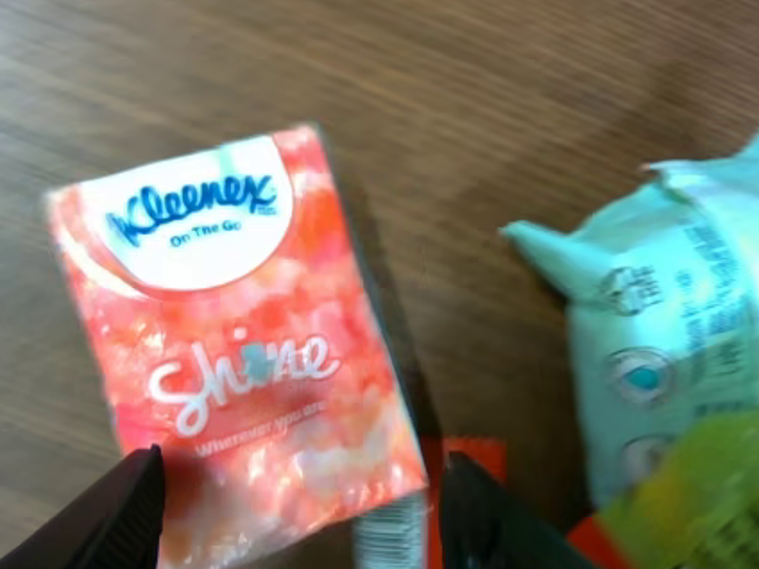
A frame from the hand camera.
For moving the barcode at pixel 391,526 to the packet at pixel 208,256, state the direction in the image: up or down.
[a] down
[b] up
b

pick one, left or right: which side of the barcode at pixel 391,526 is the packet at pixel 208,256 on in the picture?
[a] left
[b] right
a

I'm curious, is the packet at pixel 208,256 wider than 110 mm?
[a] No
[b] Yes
a

